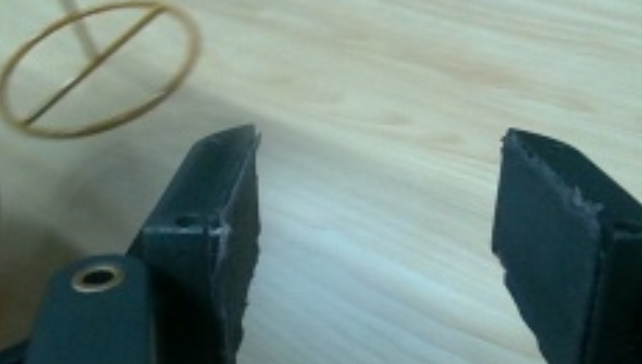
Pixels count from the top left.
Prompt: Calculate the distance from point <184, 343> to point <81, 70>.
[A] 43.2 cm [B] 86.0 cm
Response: A

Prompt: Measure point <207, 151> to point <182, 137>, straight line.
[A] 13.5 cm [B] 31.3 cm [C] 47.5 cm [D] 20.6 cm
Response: B

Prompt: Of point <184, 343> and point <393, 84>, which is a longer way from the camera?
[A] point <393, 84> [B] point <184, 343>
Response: A

